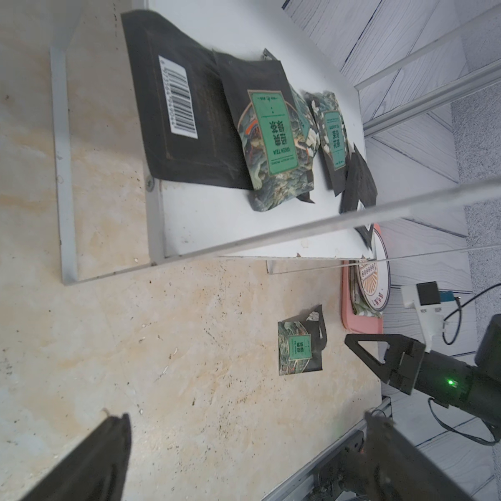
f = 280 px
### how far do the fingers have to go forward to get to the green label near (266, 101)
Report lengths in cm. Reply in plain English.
To be level with the green label near (266, 101), the gripper must still advance 14.7 centimeters.

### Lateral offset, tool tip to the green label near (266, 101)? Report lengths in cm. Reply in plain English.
The TCP must translate sideways to align with the green label near (266, 101), by 2.0 centimeters to the right.

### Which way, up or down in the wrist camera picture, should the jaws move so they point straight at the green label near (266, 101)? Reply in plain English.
From the wrist cam's viewpoint, getting the tool on the green label near (266, 101) means going up.

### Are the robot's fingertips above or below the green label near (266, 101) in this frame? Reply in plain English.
In the frame, the robot's fingertips are below the green label near (266, 101).

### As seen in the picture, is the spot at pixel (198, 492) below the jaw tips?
Yes.

